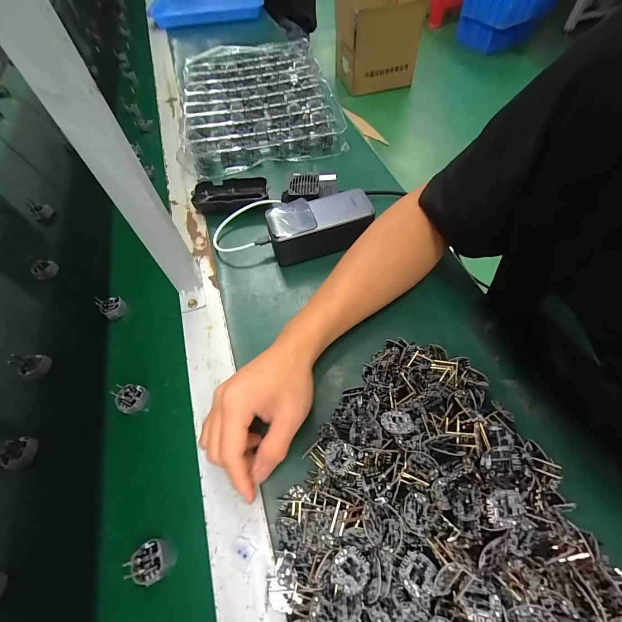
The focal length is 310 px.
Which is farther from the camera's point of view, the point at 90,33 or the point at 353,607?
the point at 90,33

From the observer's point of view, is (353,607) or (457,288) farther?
(457,288)

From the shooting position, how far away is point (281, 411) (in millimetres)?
252

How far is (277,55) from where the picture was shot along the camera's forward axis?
649 millimetres

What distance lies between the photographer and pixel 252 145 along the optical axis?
1.689ft

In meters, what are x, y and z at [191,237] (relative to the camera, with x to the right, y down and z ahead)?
(-0.170, -0.105, 0.444)

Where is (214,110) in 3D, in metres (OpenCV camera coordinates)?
(-0.173, -0.361, 0.563)

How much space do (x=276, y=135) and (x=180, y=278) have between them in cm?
31.2

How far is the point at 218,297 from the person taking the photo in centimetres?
38.4

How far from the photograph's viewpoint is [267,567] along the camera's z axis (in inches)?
9.73

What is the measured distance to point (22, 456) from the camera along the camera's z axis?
30.6 centimetres

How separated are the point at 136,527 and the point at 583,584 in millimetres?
346

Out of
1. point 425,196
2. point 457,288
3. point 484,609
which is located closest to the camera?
point 484,609

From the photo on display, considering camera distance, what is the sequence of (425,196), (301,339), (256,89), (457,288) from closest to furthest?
1. (301,339)
2. (425,196)
3. (457,288)
4. (256,89)

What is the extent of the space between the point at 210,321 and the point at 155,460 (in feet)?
0.506

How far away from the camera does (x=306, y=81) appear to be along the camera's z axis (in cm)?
60.3

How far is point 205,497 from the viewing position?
0.276 meters

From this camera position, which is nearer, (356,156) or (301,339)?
(301,339)

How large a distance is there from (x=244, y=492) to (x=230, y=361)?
5.36 inches

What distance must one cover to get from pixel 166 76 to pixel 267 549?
88.5cm

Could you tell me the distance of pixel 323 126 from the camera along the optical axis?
521 millimetres

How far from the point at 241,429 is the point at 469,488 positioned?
6.56 inches

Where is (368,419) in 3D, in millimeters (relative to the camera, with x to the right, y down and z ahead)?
(48, 90, 260)
